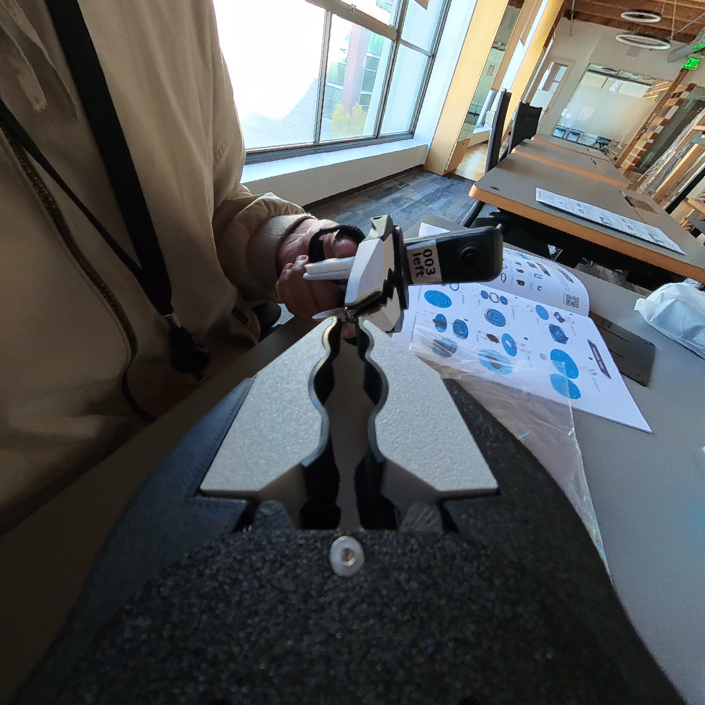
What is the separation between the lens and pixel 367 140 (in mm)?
3219

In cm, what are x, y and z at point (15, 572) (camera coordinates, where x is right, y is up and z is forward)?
(-16.8, -11.0, 14.8)

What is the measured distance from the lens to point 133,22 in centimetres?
18.2

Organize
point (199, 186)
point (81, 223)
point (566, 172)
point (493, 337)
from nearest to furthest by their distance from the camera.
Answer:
point (81, 223) → point (199, 186) → point (493, 337) → point (566, 172)

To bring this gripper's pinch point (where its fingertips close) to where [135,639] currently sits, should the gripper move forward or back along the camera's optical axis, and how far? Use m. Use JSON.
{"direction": "back", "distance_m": 0.111}

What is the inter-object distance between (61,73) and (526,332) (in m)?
0.472

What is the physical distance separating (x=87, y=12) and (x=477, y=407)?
28.1 centimetres

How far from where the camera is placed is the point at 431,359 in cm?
32.1

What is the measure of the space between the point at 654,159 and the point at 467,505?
25.491ft

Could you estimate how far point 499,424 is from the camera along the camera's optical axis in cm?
7.9

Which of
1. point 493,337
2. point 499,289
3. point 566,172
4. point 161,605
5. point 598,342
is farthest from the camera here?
point 566,172

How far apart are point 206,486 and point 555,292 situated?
55.3 centimetres

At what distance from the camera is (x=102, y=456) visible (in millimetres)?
218

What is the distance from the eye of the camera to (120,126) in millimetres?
189

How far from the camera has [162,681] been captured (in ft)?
0.124

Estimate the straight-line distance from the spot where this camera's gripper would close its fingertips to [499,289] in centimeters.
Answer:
40.2

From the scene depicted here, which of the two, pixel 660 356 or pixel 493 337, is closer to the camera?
pixel 493 337

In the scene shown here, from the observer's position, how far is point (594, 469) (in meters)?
0.262

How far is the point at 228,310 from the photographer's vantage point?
1.151ft

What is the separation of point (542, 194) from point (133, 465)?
1.348 metres

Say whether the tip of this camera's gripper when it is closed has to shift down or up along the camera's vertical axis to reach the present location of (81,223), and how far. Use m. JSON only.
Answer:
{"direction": "up", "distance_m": 0.065}

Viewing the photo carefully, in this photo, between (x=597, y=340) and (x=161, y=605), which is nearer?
(x=161, y=605)

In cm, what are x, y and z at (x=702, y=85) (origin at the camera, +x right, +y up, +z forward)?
(539.8, 410.9, 455.6)

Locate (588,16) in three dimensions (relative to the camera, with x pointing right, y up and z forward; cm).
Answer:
(382.3, 544.8, 479.4)

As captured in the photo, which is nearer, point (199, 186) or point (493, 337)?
point (199, 186)

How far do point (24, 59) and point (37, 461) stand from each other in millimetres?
207

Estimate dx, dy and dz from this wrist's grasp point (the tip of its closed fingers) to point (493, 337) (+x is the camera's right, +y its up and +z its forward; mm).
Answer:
(180, 4, 223)
